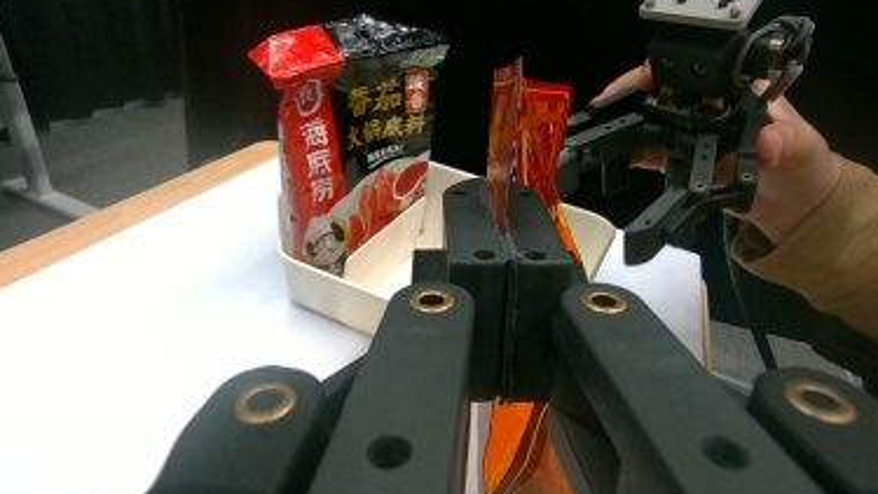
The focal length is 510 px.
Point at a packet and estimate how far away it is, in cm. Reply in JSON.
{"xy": [350, 66], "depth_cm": 32.7}
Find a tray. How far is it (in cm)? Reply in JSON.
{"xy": [350, 298], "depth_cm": 36.1}
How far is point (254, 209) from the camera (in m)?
0.515
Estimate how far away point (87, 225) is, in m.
0.468
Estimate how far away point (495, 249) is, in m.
0.094
